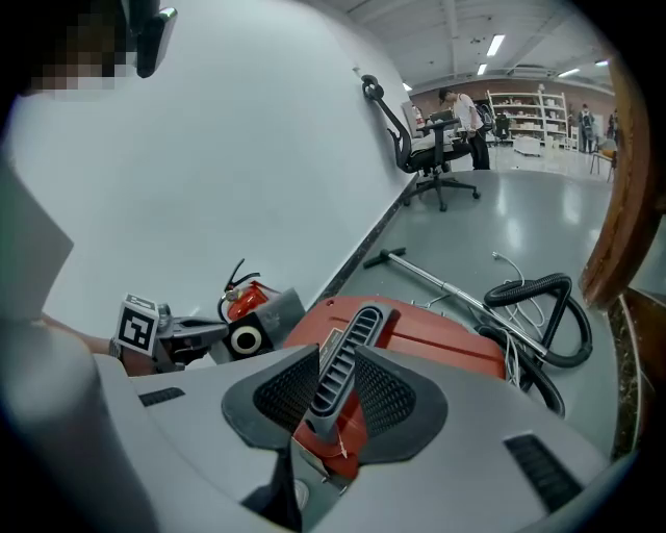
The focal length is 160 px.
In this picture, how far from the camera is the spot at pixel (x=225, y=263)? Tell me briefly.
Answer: About 45.7 cm from the camera.
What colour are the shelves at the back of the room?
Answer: The shelves at the back are white.
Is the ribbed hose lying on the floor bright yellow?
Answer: No, the hose is black.
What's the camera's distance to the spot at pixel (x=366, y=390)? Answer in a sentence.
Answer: The depth is 9.0 cm.
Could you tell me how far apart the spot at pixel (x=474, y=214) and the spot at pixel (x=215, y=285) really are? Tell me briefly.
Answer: Close to 149.9 cm.
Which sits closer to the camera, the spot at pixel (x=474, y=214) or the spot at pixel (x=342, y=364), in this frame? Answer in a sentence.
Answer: The spot at pixel (x=342, y=364) is closer.
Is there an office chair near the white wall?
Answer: Yes, there is.
